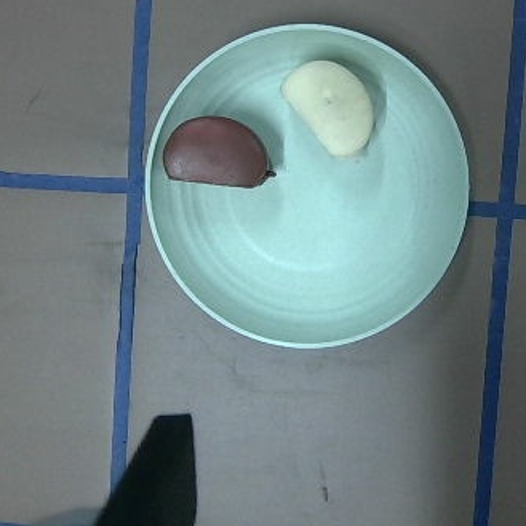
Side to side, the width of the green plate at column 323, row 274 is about 20.3cm.
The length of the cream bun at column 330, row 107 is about 6.1cm.
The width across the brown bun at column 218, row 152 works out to 4.2cm.
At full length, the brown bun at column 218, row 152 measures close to 6.1cm.
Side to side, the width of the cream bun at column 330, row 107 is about 4.3cm.
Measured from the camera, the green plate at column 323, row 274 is 48.0cm away.
